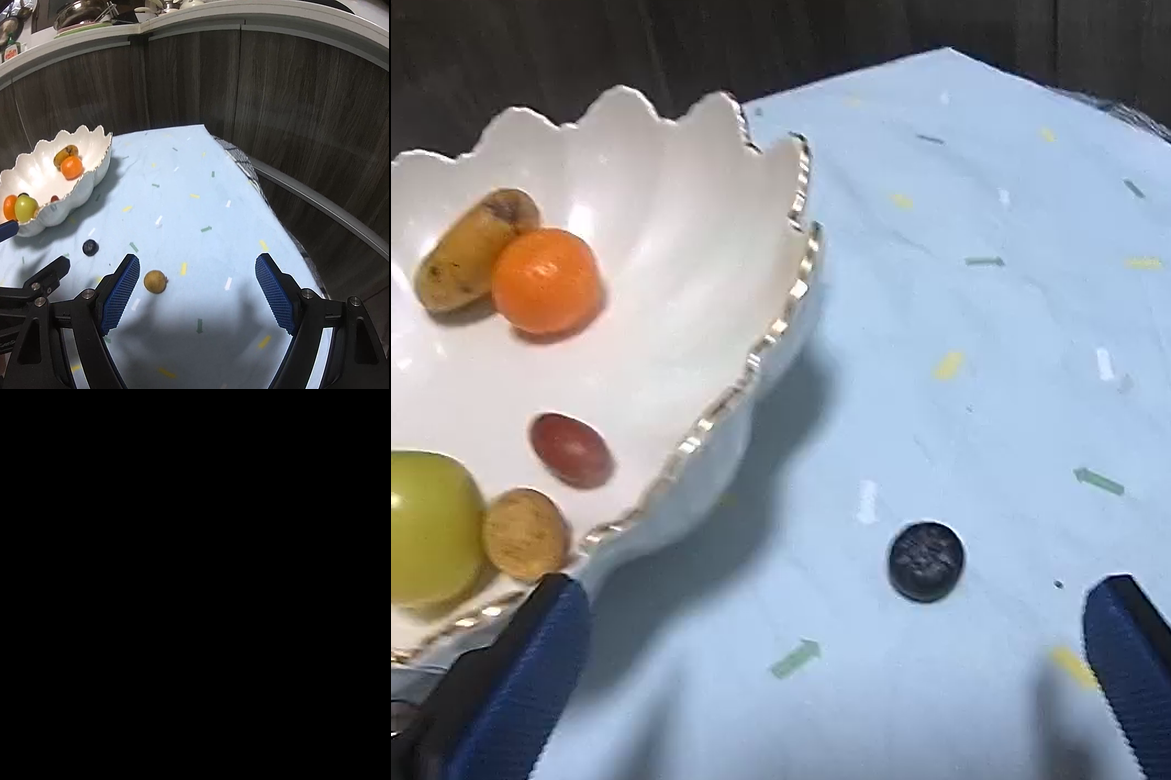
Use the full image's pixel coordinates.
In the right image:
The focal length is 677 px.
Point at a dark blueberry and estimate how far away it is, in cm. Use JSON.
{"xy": [925, 562], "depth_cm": 17.2}
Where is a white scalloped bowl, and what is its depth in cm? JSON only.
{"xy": [667, 177], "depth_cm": 27.6}
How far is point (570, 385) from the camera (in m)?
0.241
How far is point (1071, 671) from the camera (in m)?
0.154
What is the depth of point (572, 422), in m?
0.205
